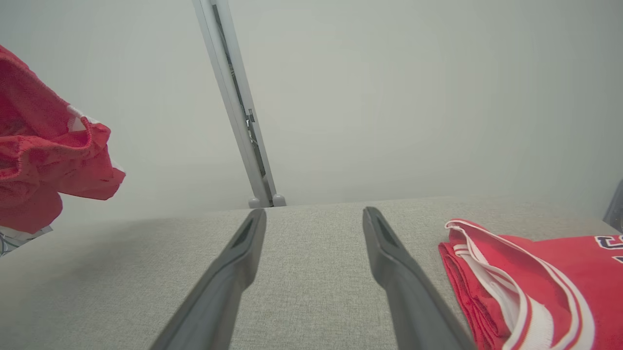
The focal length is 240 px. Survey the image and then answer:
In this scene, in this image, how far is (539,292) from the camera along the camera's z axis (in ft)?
0.589

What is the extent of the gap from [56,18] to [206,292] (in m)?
0.924

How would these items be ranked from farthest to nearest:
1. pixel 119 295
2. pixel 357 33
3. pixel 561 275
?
pixel 357 33
pixel 119 295
pixel 561 275

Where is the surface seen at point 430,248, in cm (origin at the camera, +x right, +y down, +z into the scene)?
(13.8, 8.3, 27.5)

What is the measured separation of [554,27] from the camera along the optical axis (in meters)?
0.454

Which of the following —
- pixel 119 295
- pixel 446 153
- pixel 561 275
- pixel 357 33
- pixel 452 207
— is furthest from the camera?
pixel 446 153

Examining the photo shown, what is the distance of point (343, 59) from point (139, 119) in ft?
1.930

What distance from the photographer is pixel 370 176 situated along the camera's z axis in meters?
0.672

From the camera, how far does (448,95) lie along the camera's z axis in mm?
546

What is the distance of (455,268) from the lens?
23.6 centimetres

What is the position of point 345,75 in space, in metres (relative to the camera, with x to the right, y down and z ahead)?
(0.082, -0.234, 0.564)

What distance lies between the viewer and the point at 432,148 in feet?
1.988

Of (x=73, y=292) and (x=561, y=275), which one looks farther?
(x=73, y=292)

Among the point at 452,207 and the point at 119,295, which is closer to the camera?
the point at 119,295

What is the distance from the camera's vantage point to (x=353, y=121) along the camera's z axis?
0.611 meters

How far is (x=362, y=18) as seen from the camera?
508mm

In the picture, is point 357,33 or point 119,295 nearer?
point 119,295

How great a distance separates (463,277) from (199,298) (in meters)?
0.236

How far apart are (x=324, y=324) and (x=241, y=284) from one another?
165mm

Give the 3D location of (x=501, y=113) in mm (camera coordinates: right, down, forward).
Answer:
(438, -142, 543)

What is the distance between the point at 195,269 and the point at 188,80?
1.667 ft

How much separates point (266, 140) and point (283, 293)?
0.492 metres

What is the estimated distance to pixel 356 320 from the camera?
0.206 m
